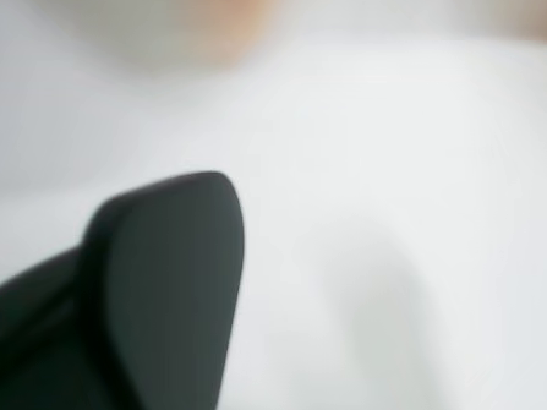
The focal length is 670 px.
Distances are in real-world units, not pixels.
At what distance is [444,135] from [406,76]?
0.047 metres

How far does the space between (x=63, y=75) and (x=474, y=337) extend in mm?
292

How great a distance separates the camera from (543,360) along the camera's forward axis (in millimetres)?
232

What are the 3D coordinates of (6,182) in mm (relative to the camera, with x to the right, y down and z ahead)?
(-127, -10, 392)

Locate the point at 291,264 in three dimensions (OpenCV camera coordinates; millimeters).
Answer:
(9, 26, 300)

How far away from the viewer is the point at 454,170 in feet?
0.985

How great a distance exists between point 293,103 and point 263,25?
0.226ft

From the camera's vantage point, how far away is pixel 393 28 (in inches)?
14.52

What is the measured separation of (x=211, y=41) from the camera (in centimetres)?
41.2

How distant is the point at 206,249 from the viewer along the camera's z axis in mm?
103

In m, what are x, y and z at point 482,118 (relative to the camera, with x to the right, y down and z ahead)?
(0.100, -0.043, 0.312)

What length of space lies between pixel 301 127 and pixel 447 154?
0.256ft

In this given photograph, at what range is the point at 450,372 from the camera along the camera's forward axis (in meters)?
0.243

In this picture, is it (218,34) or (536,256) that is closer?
(536,256)

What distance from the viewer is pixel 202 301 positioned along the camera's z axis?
0.101 meters

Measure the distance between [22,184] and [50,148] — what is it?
0.024 meters

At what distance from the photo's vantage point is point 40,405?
79 millimetres

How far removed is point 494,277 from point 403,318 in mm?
41

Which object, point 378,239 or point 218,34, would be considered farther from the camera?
point 218,34

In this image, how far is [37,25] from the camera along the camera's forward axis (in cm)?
47.3
